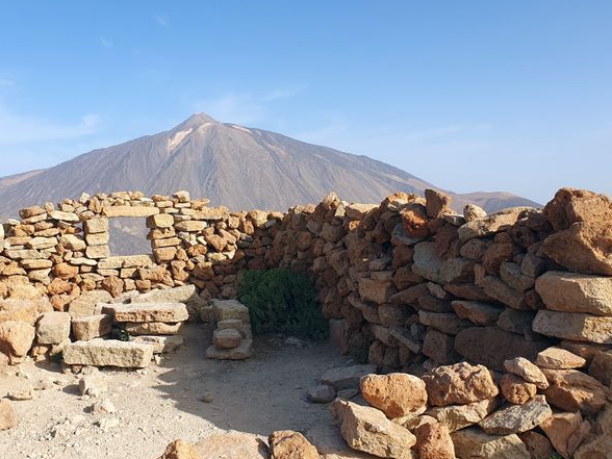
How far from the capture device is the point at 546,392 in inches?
196

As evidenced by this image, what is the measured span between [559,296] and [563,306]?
0.10 metres

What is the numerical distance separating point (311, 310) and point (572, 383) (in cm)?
520

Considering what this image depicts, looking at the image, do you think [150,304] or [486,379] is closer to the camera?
[486,379]

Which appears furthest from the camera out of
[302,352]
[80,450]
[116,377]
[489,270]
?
[302,352]

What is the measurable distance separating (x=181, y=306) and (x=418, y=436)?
5142mm

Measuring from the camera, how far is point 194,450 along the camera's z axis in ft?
13.8

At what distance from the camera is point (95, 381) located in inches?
269

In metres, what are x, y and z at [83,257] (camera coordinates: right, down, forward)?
(-4.54, 0.58, 10.75)

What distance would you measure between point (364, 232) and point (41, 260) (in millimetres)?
6359

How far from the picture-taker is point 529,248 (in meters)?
5.93

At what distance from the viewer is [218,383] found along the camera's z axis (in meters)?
7.47

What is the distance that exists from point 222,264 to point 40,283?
3.66m

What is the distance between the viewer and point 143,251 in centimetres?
2587

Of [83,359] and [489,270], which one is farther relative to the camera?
[83,359]

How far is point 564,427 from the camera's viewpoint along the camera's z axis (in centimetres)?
481

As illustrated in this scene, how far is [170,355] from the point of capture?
27.7ft

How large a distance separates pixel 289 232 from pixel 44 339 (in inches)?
201

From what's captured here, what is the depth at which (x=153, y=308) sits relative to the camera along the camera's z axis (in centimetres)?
875

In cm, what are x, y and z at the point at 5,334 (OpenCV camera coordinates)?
(-442, 155, 765)

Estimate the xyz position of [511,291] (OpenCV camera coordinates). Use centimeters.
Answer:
(215, 66, 586)

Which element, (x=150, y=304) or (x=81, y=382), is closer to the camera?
(x=81, y=382)

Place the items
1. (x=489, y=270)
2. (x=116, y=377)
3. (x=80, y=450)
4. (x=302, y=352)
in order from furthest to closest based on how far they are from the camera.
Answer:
1. (x=302, y=352)
2. (x=116, y=377)
3. (x=489, y=270)
4. (x=80, y=450)
